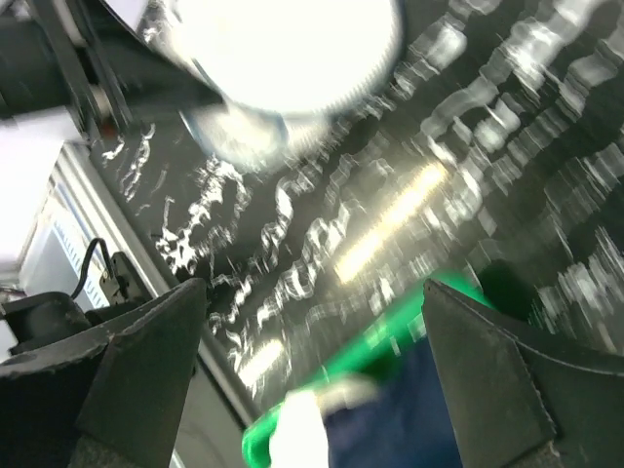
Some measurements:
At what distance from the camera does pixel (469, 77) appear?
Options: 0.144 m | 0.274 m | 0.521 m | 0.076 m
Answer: 0.274 m
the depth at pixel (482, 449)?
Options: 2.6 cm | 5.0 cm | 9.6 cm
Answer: 9.6 cm
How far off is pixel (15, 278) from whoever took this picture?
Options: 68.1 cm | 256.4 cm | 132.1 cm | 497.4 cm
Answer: 68.1 cm
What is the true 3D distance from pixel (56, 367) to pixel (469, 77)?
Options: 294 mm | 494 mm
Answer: 294 mm
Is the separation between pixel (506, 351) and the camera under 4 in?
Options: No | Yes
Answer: Yes
